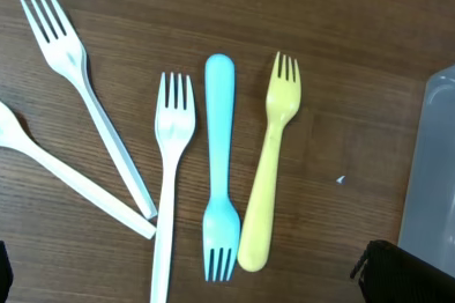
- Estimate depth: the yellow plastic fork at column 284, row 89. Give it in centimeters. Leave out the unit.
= 27.2
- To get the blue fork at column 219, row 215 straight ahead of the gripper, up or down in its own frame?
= down
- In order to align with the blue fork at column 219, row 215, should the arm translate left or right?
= right
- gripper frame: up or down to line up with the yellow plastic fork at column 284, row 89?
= down
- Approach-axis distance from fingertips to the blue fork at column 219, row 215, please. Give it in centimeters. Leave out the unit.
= 12.8
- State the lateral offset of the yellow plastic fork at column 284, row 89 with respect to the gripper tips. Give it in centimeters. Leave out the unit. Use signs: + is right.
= 7.0
